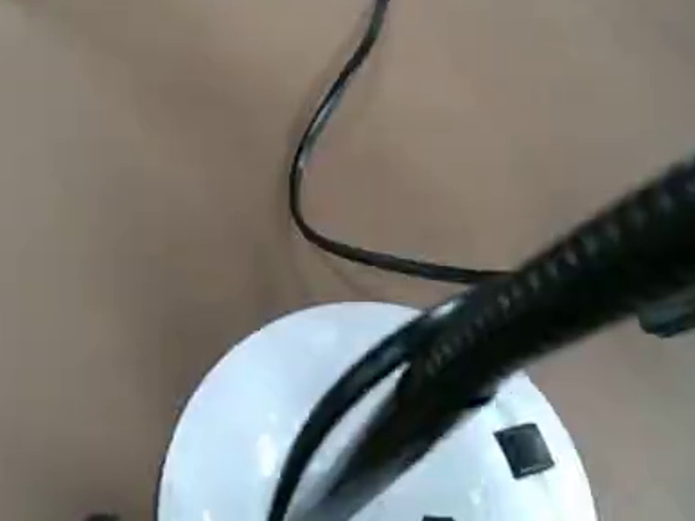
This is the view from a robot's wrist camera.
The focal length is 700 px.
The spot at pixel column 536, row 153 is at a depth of 32.4 cm.
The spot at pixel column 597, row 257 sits 6.4 cm from the camera.
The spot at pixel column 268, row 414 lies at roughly 21.4 cm from the camera.
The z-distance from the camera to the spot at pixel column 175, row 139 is 27.3 cm.
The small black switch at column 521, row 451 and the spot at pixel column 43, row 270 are 17.0 cm apart.
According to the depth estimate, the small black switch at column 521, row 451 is 22.8 cm from the camera.
